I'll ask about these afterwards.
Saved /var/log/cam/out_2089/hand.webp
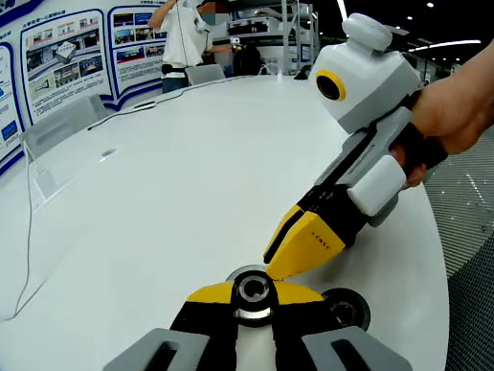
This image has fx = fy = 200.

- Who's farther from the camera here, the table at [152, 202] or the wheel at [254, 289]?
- the table
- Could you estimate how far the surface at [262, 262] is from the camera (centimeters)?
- 15.7 centimeters
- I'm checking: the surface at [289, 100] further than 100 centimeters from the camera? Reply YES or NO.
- NO
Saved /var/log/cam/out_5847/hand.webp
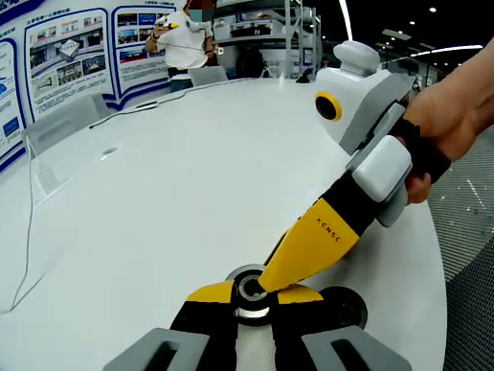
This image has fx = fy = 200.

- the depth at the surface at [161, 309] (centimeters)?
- 12.2 centimeters
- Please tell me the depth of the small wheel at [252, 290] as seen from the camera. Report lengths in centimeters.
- 11.9 centimeters
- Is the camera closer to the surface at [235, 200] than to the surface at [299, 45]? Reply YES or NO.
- YES
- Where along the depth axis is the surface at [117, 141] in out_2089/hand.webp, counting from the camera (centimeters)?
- 44.5 centimeters
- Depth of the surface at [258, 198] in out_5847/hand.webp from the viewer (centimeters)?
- 22.7 centimeters
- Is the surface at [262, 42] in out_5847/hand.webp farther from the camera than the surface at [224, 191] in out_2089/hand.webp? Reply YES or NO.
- YES
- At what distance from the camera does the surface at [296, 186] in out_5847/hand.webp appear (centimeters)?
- 24.3 centimeters
